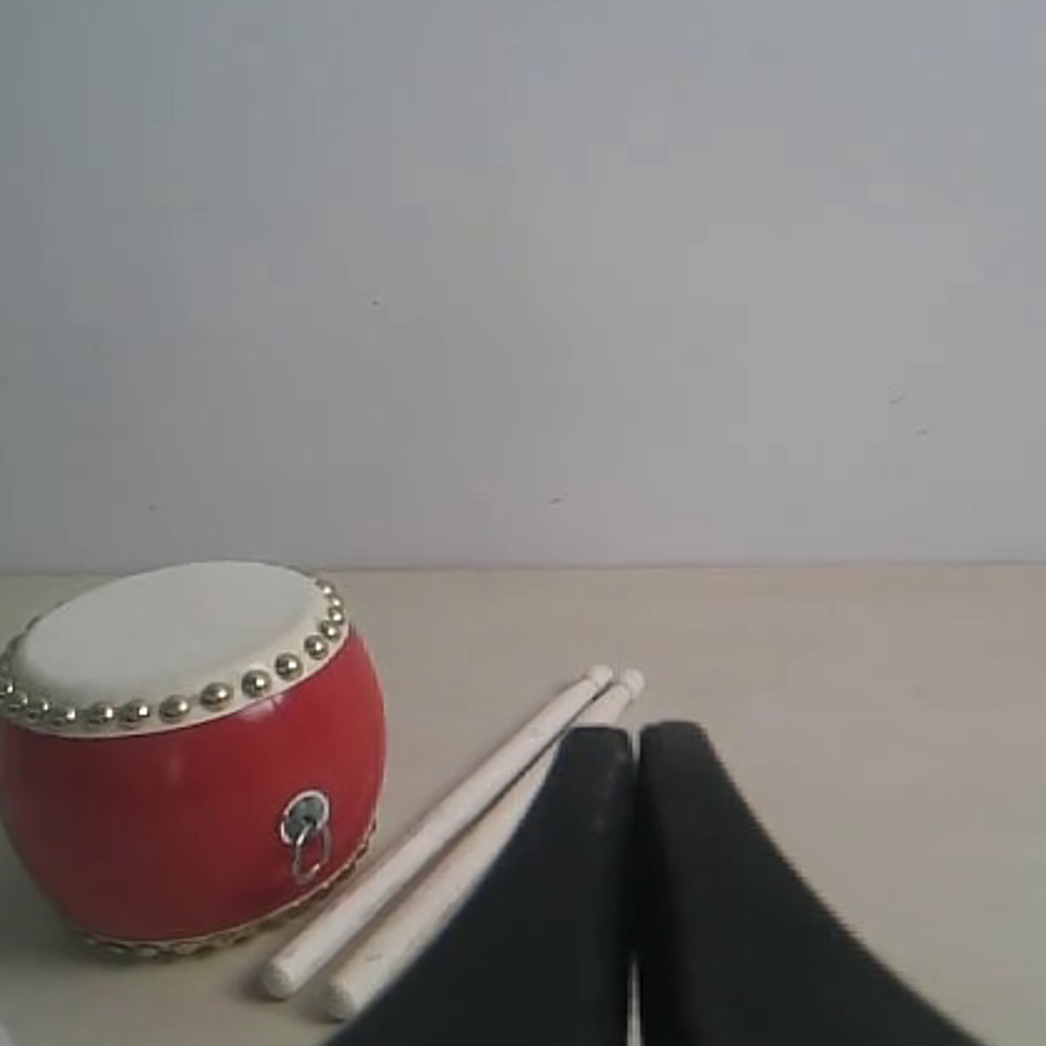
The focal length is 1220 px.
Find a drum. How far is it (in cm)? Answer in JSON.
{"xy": [188, 733], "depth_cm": 41.9}
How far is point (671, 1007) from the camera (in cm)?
8.2
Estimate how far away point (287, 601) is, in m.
0.47
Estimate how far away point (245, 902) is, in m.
0.44
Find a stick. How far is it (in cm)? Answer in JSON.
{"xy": [342, 920], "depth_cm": 44.2}
